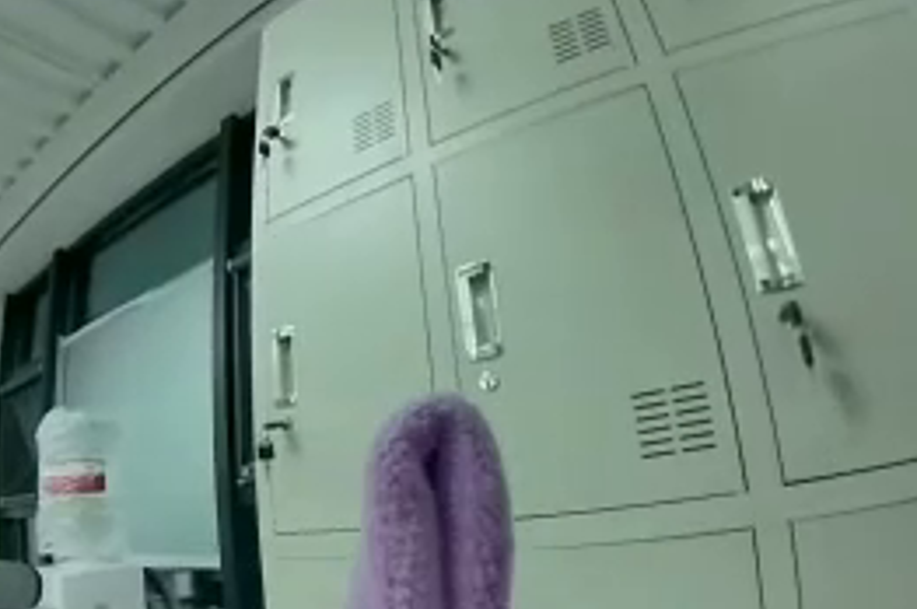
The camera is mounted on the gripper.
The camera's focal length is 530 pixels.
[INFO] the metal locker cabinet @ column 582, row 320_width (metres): 0.252
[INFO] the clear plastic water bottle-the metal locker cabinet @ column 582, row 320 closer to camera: metal locker cabinet
